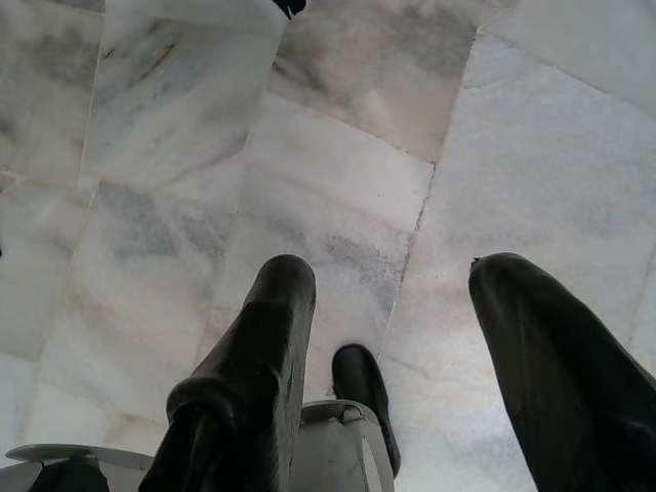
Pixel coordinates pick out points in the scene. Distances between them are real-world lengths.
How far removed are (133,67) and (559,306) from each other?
86.1 centimetres

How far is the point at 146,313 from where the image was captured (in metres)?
0.687

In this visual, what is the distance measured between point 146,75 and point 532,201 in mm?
699

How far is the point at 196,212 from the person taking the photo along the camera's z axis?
0.695 metres

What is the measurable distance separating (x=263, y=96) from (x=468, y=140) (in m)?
0.347

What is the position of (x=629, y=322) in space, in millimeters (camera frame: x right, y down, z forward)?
(432, 115, 589)

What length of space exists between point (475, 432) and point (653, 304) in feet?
1.027

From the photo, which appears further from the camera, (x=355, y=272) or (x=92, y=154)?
(x=92, y=154)

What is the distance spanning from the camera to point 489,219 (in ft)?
2.051

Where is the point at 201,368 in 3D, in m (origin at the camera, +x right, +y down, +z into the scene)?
(-0.020, 0.020, 0.065)

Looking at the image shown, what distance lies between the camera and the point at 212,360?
6.6cm

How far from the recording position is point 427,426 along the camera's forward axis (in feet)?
1.980

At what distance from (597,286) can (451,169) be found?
0.271 meters

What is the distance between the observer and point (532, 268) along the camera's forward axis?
8.9 cm

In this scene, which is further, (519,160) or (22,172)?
(22,172)

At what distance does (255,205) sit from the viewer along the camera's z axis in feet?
2.229

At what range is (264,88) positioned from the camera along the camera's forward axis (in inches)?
27.73

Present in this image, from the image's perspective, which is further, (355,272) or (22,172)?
(22,172)

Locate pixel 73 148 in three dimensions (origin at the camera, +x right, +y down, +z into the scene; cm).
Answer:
(-47.1, -17.4, 75.5)

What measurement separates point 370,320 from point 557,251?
295mm

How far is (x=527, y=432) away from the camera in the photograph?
3.06 inches
